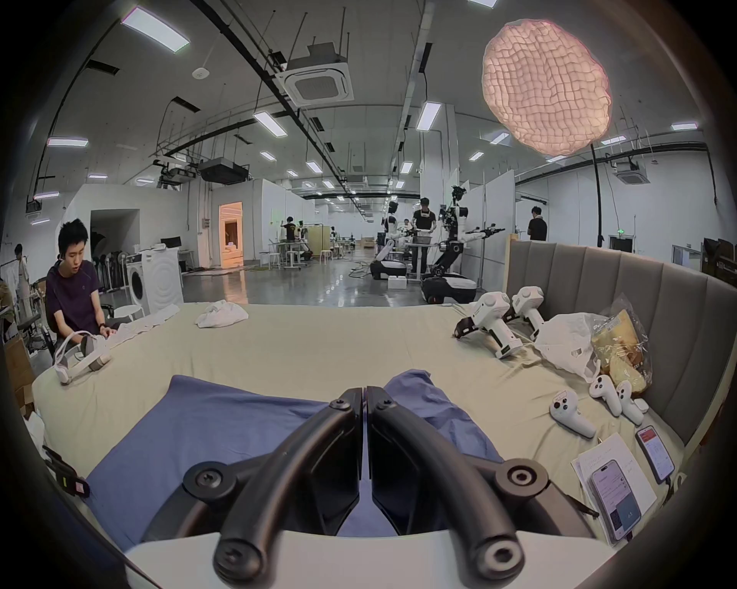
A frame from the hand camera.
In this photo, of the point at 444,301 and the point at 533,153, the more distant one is the point at 533,153.
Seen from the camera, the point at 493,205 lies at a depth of 9 ft.
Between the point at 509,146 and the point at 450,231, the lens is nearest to the point at 450,231.
